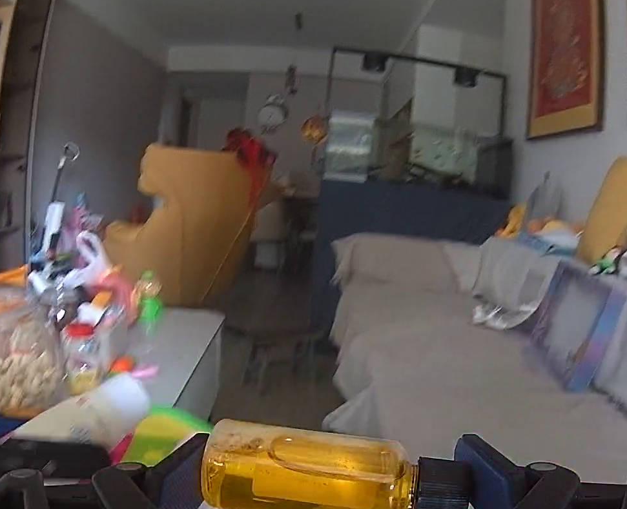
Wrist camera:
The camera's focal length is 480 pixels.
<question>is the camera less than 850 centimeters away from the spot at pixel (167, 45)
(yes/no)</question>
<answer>Yes.</answer>
